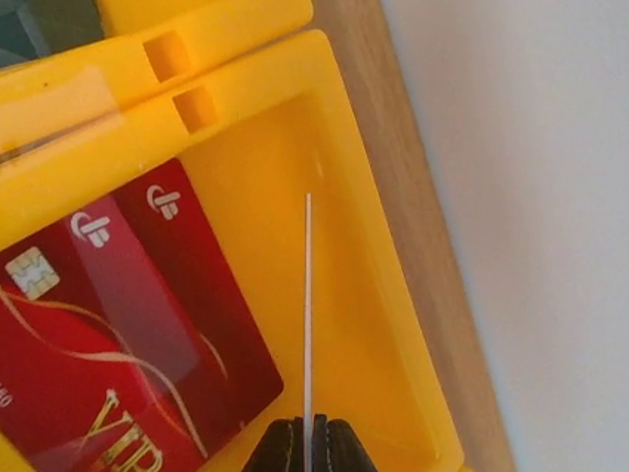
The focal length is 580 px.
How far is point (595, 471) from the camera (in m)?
0.286
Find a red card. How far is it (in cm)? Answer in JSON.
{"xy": [64, 335], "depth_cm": 14.3}
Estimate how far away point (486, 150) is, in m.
0.237
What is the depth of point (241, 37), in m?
0.103
